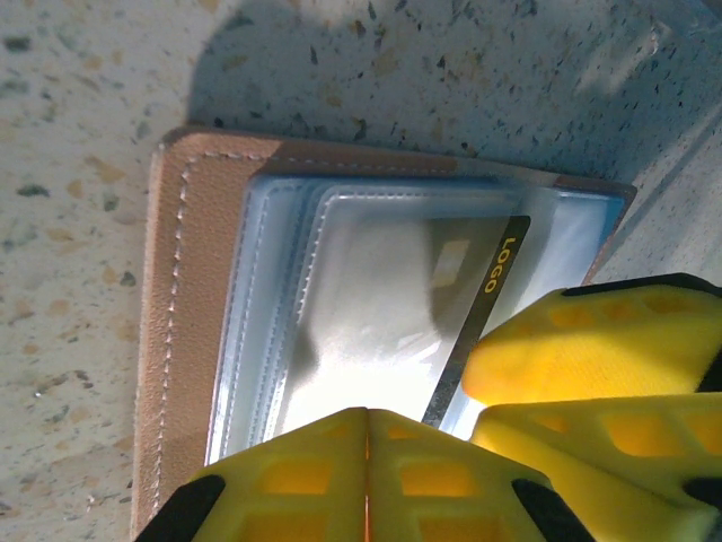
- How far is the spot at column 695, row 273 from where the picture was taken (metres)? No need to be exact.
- I'd say 0.35 metres.
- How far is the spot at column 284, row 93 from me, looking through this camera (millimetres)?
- 65 millimetres or so.
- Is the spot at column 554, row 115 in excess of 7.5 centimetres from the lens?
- Yes.
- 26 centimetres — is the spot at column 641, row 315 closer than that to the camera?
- Yes.
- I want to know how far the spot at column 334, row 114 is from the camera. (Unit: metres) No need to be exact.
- I'd say 0.07 metres.
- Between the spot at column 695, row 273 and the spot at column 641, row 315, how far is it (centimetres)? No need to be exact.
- Close to 31 centimetres.
